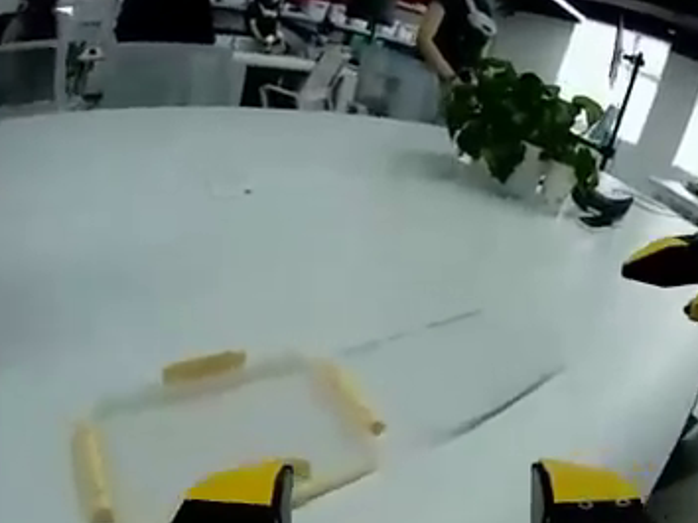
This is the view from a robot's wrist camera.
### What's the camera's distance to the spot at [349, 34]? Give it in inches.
204 in

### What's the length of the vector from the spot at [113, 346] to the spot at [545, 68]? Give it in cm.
667 cm

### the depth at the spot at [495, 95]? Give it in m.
0.76 m

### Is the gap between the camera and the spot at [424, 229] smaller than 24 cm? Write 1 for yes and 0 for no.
0

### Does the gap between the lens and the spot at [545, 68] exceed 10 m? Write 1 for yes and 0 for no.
0

